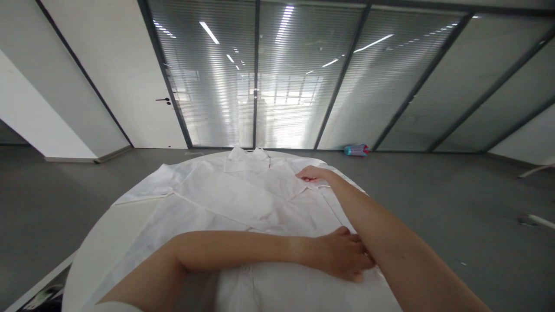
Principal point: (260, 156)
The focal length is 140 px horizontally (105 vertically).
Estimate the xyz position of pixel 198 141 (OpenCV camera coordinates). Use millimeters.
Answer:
(-1716, -531, 3767)

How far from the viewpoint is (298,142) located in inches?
122.05

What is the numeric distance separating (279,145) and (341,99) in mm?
1747

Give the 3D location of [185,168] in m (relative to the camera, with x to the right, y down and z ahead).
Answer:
(-0.307, 0.068, 0.556)

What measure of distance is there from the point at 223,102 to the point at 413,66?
3.399 metres

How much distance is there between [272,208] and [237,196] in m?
0.116

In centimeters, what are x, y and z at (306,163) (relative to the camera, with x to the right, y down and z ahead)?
(20.8, 4.7, 63.3)

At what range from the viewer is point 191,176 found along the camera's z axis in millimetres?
514

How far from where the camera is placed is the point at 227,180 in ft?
1.640

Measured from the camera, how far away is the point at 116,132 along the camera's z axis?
220.6 cm

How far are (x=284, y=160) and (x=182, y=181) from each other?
43.4cm

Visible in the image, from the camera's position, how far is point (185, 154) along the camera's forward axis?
2.053 m

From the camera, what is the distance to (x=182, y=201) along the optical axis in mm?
411

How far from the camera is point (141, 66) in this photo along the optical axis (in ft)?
5.284

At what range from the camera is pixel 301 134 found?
3.069 m

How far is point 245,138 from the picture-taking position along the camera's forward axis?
4.460 m

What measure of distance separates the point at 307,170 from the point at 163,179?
518 millimetres

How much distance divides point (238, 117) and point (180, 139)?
8.471 ft
